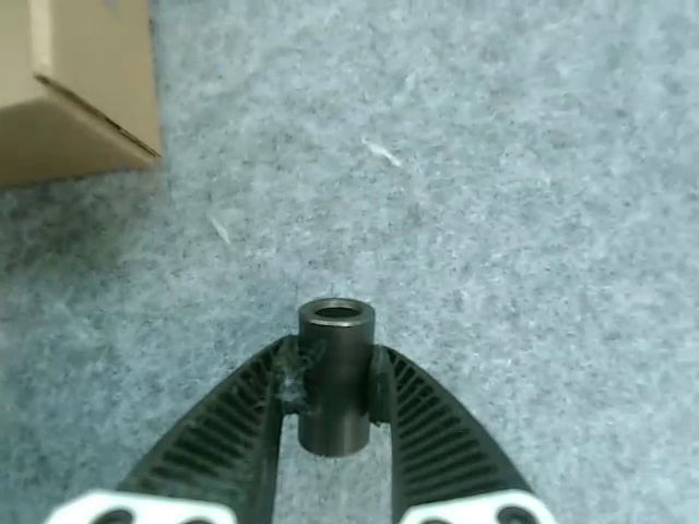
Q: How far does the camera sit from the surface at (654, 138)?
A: 15.2 cm
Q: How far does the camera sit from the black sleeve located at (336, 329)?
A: 11.2 cm
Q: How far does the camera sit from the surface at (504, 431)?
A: 14.5 cm
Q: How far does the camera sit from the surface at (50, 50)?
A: 10.3 cm
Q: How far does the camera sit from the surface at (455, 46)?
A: 15.9 cm
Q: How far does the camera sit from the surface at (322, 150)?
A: 15.8 cm
